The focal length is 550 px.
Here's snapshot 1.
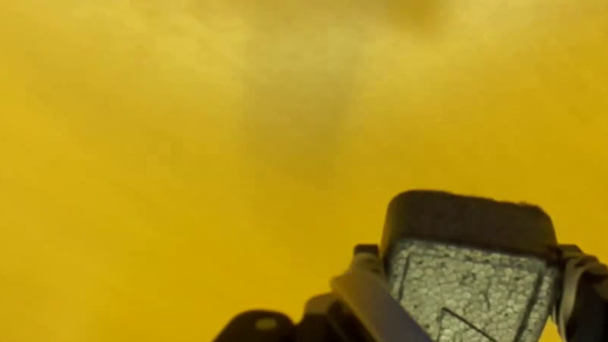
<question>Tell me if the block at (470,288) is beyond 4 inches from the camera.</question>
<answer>Yes.</answer>
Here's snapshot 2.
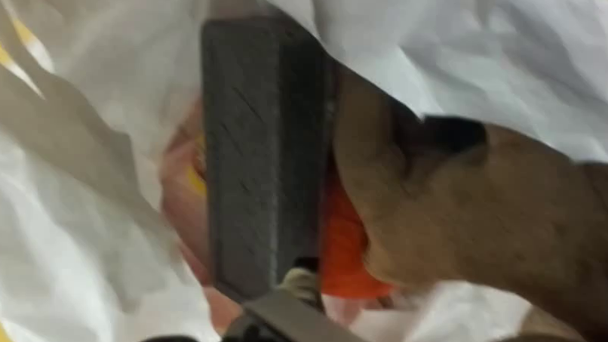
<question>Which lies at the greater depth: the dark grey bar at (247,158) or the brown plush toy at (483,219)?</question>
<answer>The dark grey bar.</answer>
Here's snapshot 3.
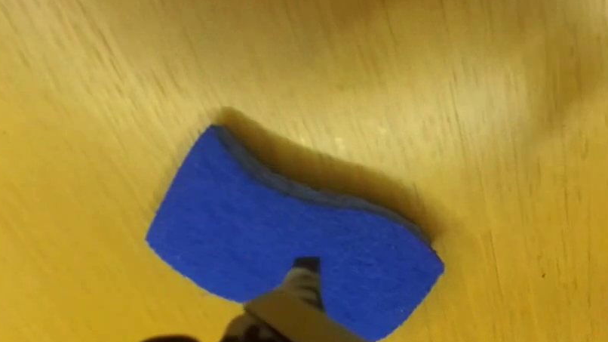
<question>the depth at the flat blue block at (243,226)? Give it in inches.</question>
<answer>~8.8 inches.</answer>
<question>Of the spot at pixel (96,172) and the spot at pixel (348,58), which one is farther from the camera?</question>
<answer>The spot at pixel (96,172).</answer>
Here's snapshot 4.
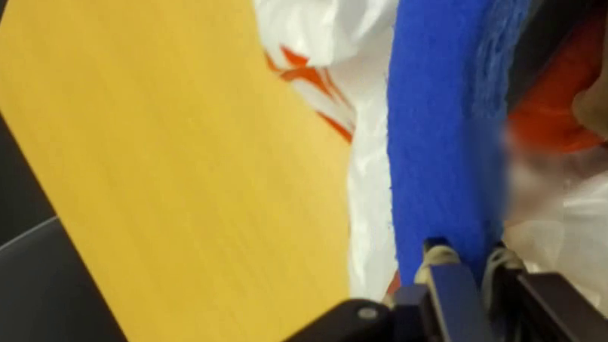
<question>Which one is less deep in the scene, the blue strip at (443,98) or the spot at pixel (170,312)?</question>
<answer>The blue strip at (443,98).</answer>
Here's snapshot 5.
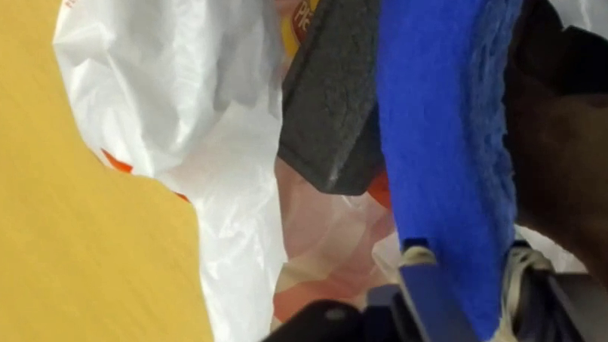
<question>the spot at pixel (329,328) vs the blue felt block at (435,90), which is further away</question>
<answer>The blue felt block at (435,90).</answer>
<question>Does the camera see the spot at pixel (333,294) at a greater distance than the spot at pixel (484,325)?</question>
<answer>Yes.</answer>
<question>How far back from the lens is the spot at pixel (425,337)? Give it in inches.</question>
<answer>~3.9 inches.</answer>
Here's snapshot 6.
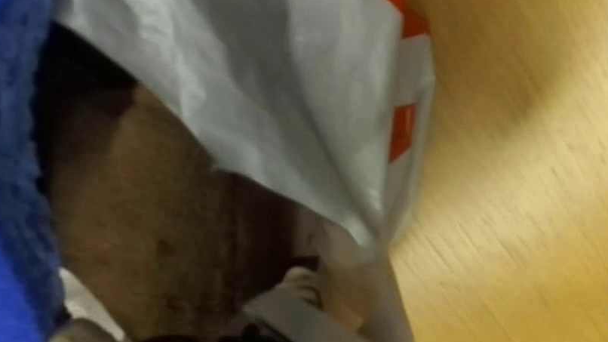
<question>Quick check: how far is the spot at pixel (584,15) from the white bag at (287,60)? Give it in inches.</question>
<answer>~4.6 inches.</answer>
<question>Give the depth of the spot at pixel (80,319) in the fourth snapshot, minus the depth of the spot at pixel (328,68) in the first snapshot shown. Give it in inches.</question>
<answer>17.9 inches.</answer>
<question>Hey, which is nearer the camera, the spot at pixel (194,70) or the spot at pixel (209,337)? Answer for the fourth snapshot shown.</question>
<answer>The spot at pixel (194,70).</answer>
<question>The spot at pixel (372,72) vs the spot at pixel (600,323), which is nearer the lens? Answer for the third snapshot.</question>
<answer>The spot at pixel (372,72).</answer>
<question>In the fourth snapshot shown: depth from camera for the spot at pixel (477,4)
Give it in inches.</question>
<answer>~5.7 inches.</answer>
